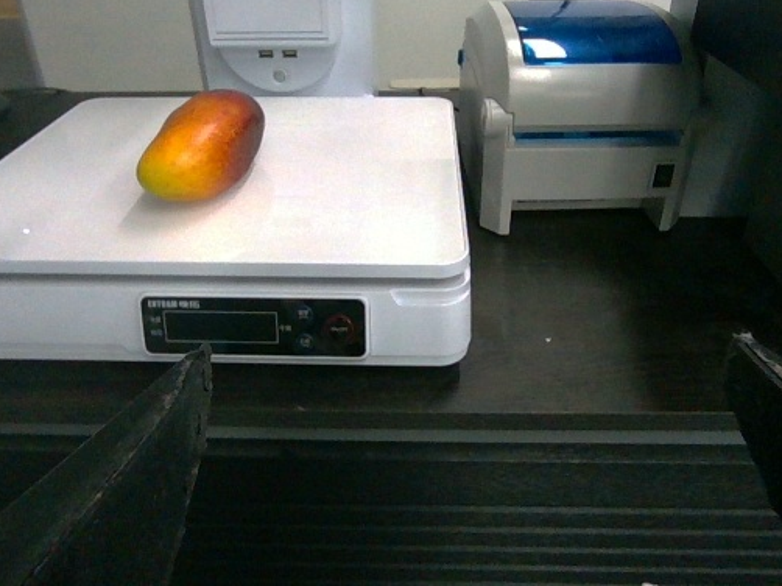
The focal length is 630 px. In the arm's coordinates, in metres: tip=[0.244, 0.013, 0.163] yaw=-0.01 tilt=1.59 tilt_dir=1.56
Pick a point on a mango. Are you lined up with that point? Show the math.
Mango: at (201, 145)
Going straight down, the gripper lands: below the picture
Gap right in the picture ≈ -0.137 m
Gap up in the picture ≈ 0.292 m
Picture right, in the arm's axes = (cos(yaw), sin(yaw)) = (cos(-0.01), sin(-0.01)) = (1.000, -0.010)
Picture up, in the arm's axes = (-sin(yaw), cos(yaw)) = (0.010, 1.000)
Move = gap right * picture right + gap up * picture up = -0.137 * (1.000, -0.010) + 0.292 * (0.010, 1.000) = (-0.134, 0.293) m
Goal = tip + move = (0.244, 0.013) + (-0.134, 0.293) = (0.110, 0.306) m
Length of the move = sqrt((-0.134)^2 + 0.293^2) = 0.322 m
Lined up (within 0.02 m)? 0.322 >= 0.02, so no
